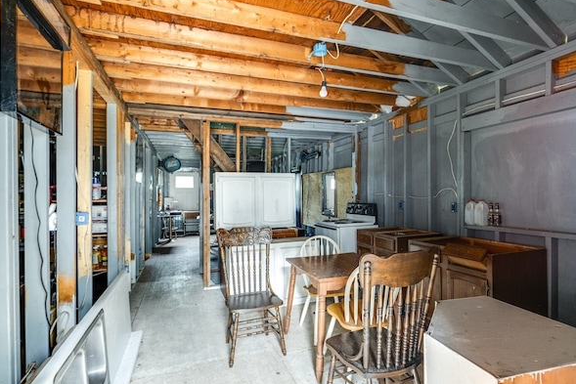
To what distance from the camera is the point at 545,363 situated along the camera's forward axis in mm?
896

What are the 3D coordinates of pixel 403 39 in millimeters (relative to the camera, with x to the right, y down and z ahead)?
(953, -1255, 2548)

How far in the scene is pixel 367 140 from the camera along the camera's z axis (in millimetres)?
5098

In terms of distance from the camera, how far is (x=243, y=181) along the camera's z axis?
5.05 metres

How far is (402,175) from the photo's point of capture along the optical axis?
4231 millimetres

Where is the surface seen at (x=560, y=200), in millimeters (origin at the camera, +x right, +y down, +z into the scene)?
(2150, 70, 2390)

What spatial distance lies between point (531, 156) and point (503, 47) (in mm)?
1061

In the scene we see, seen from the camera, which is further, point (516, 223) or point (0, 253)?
point (516, 223)

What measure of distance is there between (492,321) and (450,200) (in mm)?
2494

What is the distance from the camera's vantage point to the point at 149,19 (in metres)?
2.37

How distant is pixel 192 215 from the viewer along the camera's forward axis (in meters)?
10.9

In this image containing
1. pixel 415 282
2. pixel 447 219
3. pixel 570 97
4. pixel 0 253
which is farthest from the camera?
pixel 447 219

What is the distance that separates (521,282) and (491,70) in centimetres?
192

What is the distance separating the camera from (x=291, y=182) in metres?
5.40

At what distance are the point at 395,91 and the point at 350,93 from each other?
54cm

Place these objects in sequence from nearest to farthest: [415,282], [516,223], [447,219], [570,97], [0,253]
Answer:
[0,253]
[415,282]
[570,97]
[516,223]
[447,219]

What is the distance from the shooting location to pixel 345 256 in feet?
9.84

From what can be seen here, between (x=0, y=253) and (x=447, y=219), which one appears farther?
(x=447, y=219)

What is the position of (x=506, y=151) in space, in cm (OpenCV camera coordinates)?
(203, -37, 284)

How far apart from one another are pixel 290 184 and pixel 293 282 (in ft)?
8.80

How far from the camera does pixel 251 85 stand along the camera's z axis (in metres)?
3.50

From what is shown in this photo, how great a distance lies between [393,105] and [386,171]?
952 mm
